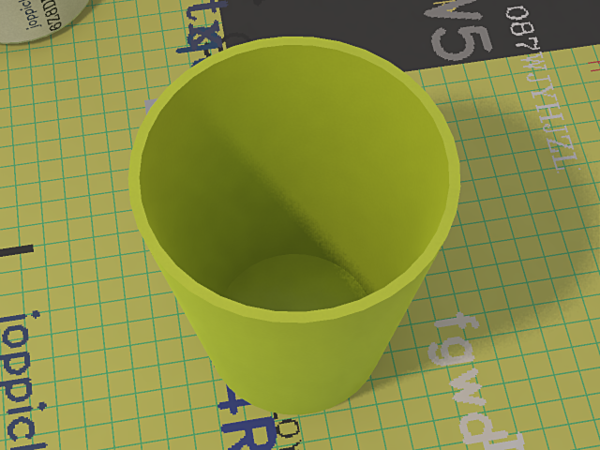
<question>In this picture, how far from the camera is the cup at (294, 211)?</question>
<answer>394 mm.</answer>
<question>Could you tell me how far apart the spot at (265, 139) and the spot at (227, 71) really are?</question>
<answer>37 mm.</answer>
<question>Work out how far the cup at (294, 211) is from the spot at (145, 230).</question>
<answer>102 mm.</answer>
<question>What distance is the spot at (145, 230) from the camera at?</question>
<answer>300 mm.</answer>
